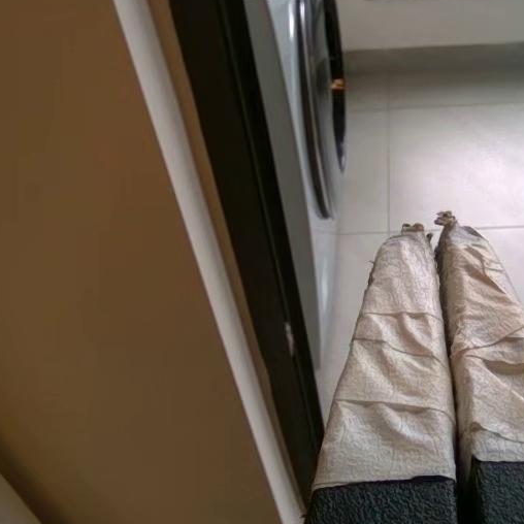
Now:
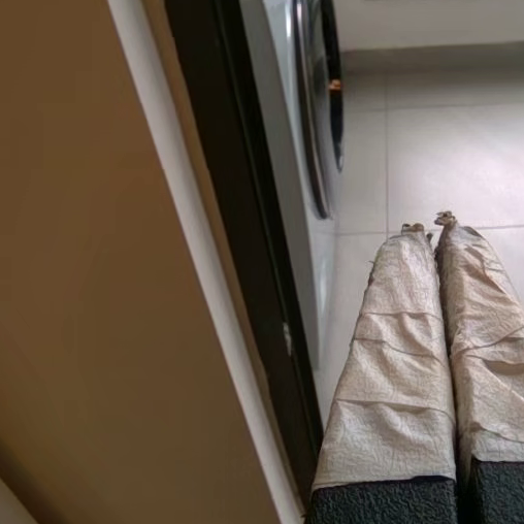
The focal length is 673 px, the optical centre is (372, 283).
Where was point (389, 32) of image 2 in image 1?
[391, 32]
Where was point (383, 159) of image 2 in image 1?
[385, 159]
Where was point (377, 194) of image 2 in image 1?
[378, 194]
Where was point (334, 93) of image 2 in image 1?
[337, 92]
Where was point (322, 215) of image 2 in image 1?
[324, 214]
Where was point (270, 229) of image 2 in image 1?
[273, 228]
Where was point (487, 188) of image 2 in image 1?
[489, 188]
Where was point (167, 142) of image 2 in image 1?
[171, 141]
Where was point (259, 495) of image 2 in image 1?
[260, 494]
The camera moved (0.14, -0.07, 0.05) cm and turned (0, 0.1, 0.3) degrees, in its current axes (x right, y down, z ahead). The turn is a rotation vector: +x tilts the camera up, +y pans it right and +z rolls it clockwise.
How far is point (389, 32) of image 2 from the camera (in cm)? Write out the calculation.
In image 1: (391, 32)
Lens distortion: small
With the camera's turn undone = (391, 32) rotated by (0, -0.1, -0.3) degrees = (389, 32)
Disparity in x = 389 - 389 = 0 px, too small to triangulate
Depth by eye ≈ 219.6 cm
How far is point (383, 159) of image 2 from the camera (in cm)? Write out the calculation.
In image 1: (385, 159)
Lens distortion: small
With the camera's turn undone = (385, 159) rotated by (0, -0.1, -0.3) degrees = (383, 159)
Disparity in x = 383 - 383 = 0 px, too small to triangulate
Depth by eye ≈ 188.6 cm
